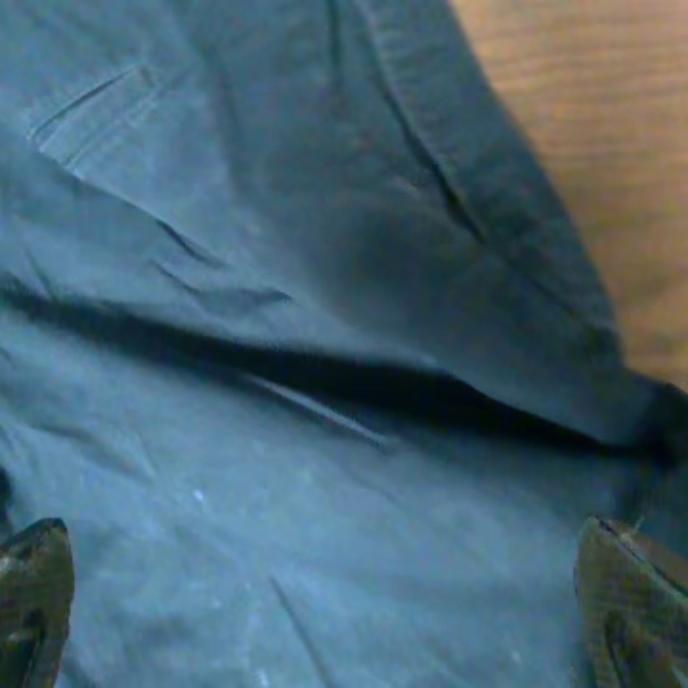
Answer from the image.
Question: Is the navy cloth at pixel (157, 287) right of the gripper or left of it?
Answer: Left

Question: What's the along-axis gap between the gripper tips and the navy cloth in inches?
Answer: About 6.7 in

